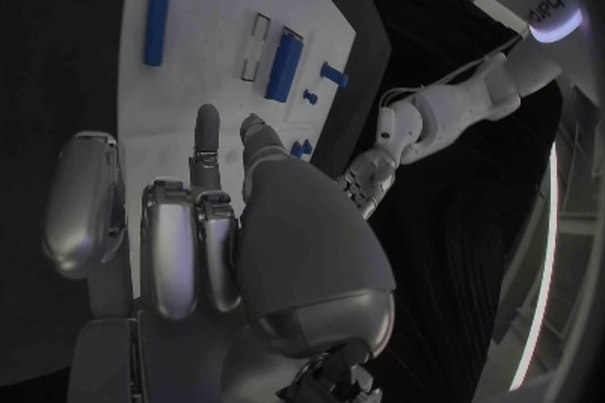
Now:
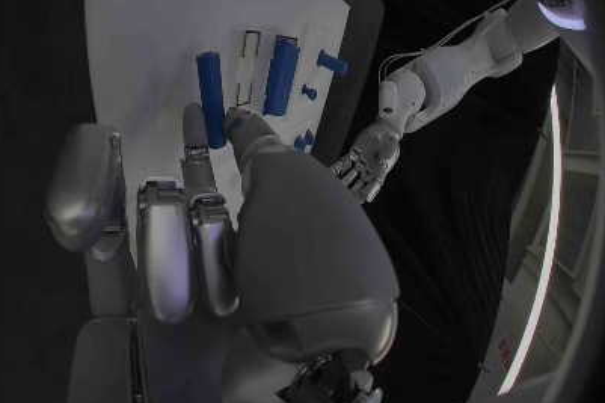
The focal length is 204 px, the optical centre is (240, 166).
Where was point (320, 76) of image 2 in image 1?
[323, 85]
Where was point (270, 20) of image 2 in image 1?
[280, 14]
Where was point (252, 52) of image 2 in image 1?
[261, 34]
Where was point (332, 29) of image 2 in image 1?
[337, 47]
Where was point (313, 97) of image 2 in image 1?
[313, 102]
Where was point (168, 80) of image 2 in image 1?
[187, 34]
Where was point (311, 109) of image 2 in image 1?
[312, 118]
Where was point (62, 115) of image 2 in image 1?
[95, 28]
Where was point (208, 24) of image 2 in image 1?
[228, 0]
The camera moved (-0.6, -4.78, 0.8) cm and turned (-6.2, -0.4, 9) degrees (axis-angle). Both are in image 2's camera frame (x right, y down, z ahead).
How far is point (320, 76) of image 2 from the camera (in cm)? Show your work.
Same point in image 1: (323, 85)
Lens distortion: too large to triangulate
Estimated depth ≈ 31.0 cm
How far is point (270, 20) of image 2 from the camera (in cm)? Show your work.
Same point in image 1: (280, 14)
Lens distortion: too large to triangulate
Estimated depth ≈ 18.2 cm
